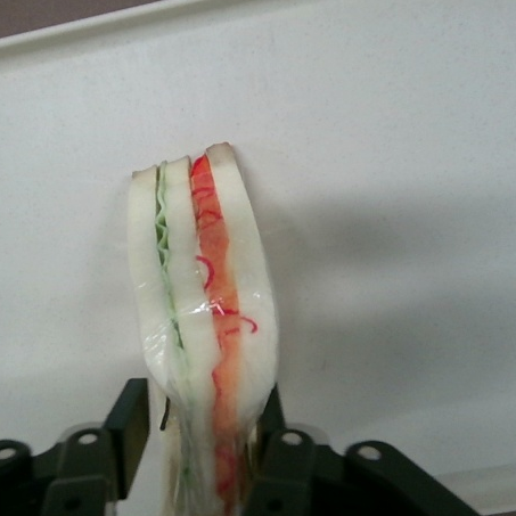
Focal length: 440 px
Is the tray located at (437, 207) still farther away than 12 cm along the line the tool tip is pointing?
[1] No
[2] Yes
[1]
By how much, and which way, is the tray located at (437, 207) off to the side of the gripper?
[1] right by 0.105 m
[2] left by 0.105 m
[1]
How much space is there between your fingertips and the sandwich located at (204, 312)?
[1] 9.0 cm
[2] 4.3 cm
[2]
